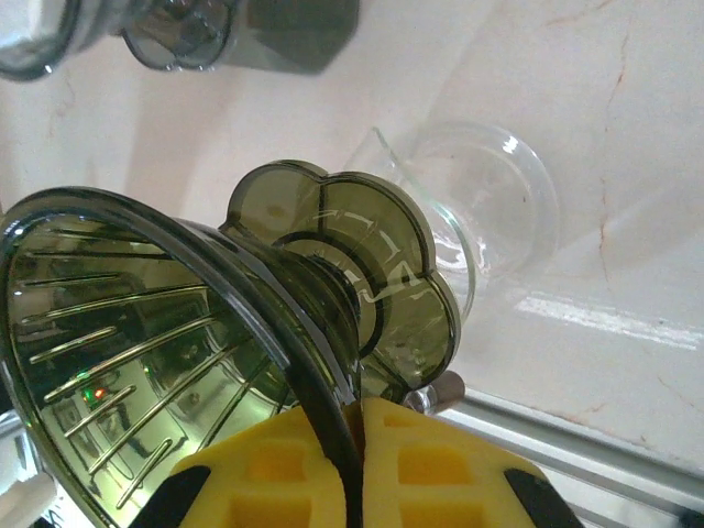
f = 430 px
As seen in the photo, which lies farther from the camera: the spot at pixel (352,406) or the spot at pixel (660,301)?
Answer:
I think the spot at pixel (660,301).
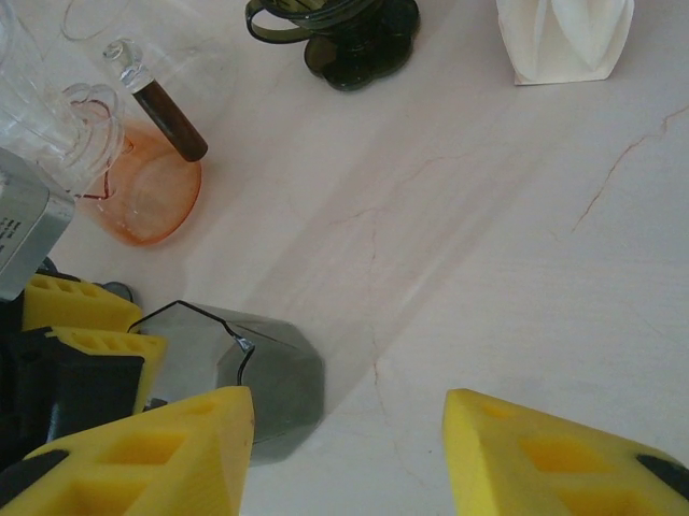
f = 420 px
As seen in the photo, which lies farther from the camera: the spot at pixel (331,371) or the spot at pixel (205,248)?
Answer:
I think the spot at pixel (205,248).
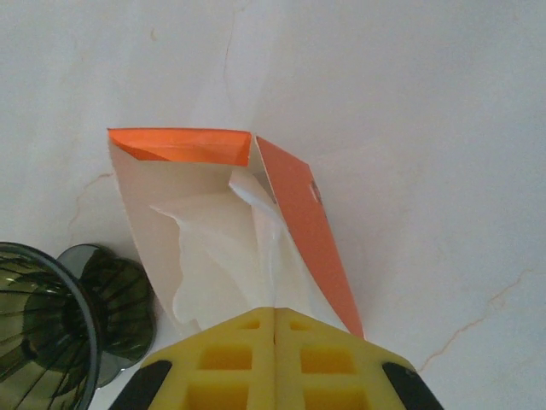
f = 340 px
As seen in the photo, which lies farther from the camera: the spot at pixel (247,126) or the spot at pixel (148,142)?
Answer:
I think the spot at pixel (247,126).
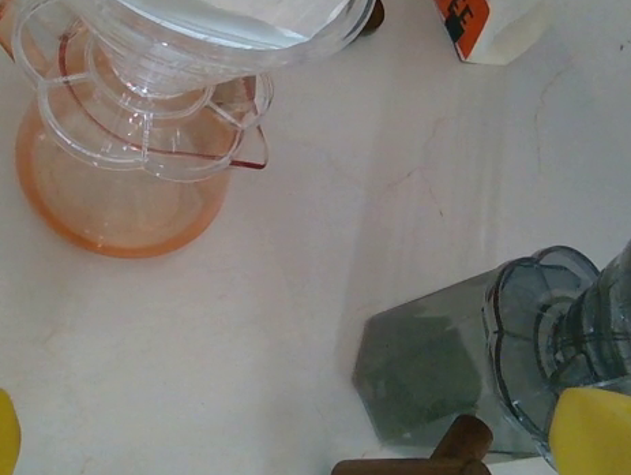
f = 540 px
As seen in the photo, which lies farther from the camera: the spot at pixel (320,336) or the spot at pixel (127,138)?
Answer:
I think the spot at pixel (320,336).
